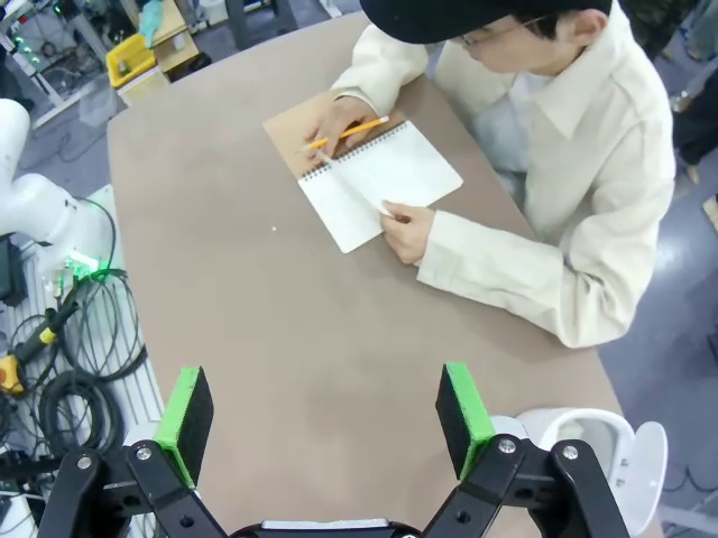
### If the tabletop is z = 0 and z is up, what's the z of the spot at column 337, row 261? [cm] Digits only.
0.0

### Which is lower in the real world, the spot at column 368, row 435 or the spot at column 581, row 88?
spot at column 368, row 435

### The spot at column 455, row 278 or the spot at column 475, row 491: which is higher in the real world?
spot at column 475, row 491

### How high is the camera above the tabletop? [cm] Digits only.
53.8

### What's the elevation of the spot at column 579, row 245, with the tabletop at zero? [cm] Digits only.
6.6

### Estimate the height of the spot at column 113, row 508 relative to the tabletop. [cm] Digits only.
45.0

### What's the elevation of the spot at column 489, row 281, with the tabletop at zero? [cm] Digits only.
5.1

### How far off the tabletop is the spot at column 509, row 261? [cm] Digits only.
6.4

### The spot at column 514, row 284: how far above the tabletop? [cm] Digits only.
5.8

